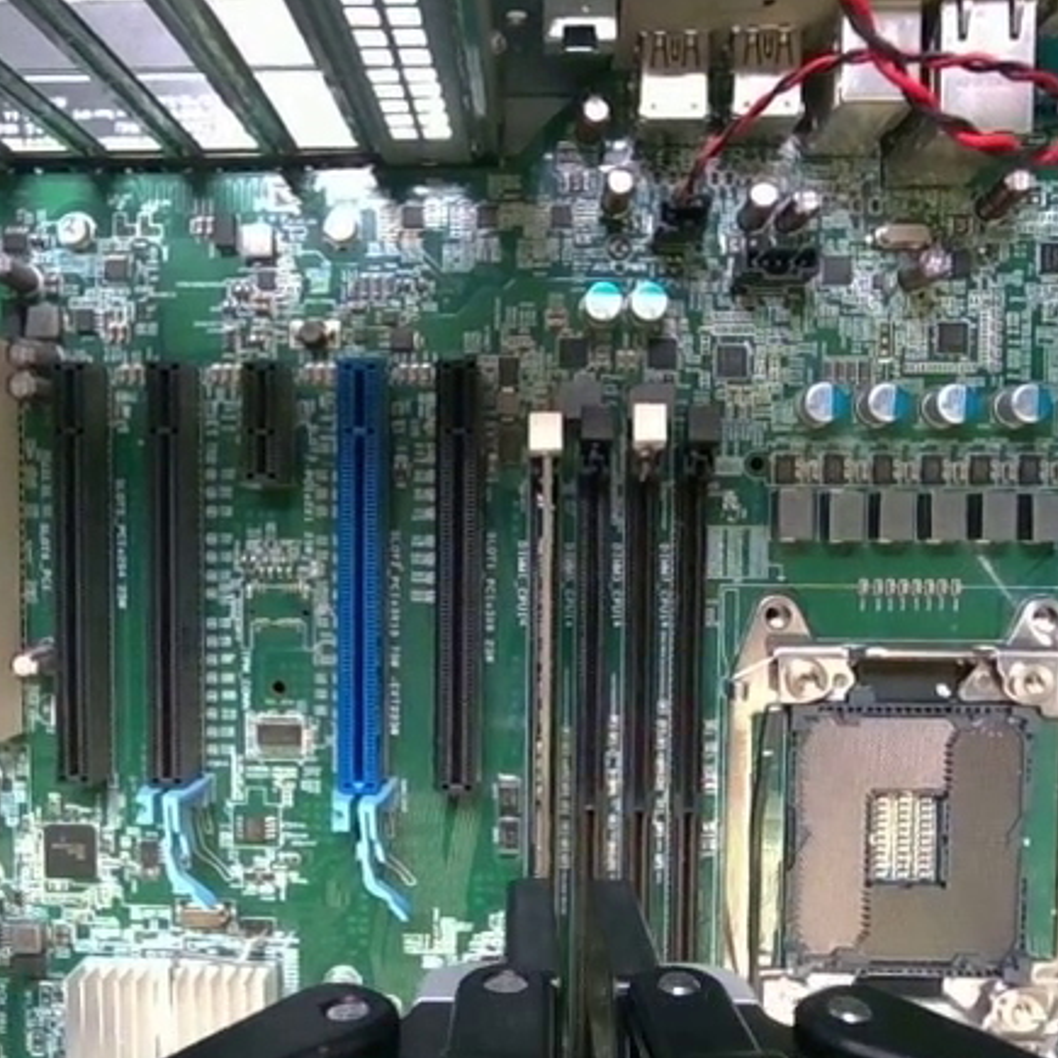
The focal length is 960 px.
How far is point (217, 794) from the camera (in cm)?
21.1
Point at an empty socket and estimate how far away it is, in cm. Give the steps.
Location: (913, 818)
Edges: (901, 965), (910, 708)
Size in pixels = √((910 - 901)² + (965 - 708)²) = 257 px
Physical size ≈ 5.6 cm
Distance = focal length × physical size / size in pixels = 960 × 5.6 / 257 = 20.9 cm
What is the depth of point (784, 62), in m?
0.18
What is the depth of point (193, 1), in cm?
14.0
